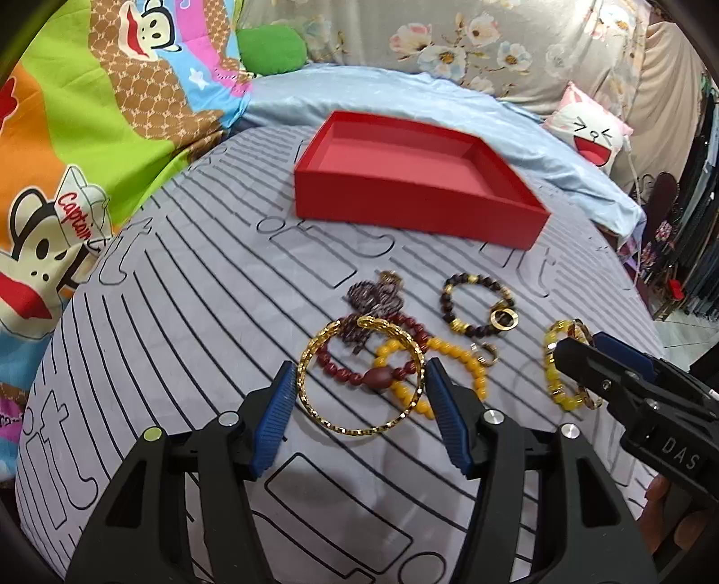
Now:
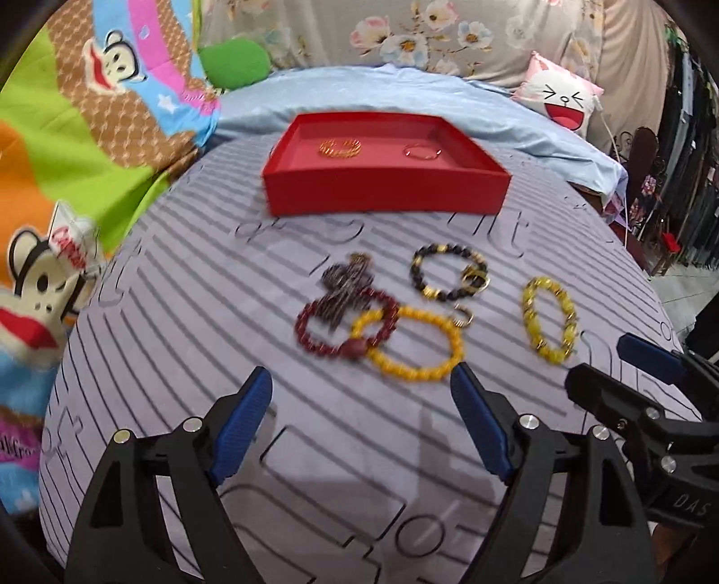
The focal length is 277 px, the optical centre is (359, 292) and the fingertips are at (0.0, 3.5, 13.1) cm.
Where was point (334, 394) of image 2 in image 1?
[351, 424]
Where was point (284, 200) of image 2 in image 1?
[313, 201]
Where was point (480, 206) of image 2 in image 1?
[514, 240]
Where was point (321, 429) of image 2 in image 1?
[334, 459]
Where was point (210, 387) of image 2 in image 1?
[214, 397]
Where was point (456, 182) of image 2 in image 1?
[493, 211]
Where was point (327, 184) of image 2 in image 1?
[363, 192]
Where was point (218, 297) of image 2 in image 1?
[231, 296]
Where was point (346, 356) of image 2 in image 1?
[369, 385]
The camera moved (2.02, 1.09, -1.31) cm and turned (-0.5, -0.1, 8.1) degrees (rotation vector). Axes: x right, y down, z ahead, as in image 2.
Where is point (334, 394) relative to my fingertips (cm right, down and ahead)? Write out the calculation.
Same point in image 1: (351, 424)
Lens distortion: small
Corrected for the turn = (351, 424) rotated by (0.5, 0.1, -8.1) degrees = (370, 421)
Disparity in x = 370 - 334 = 36 px
Pixels from centre = 370 - 359 = 11 px
Depth = (focal length · move right - pixels from centre · move ahead) / disparity = (277 · 2.02 - 11 · (-1.31)) / 36 = (559.54 - (-14.41)) / 36 = 573.95 / 36 = 15.9 cm
Right of the camera ≈ -1.5 cm
Down from the camera ≈ 6.2 cm
Offset = (right, down, depth) - fingertips = (-1.5, 6.2, 15.9) - (0.0, 3.5, 13.1) = (-1.5, 2.7, 2.8) cm
Between the fingers? no
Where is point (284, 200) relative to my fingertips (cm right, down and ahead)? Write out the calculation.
Same point in image 1: (313, 201)
Lens distortion: too large to triangulate
Depth ≈ 23.9 cm
Right of the camera ≈ -6.9 cm
Down from the camera ≈ -8.5 cm
Offset = (right, down, depth) - fingertips = (-6.9, -8.5, 23.9) - (0.0, 3.5, 13.1) = (-6.9, -12.0, 10.8) cm
Between the fingers? no
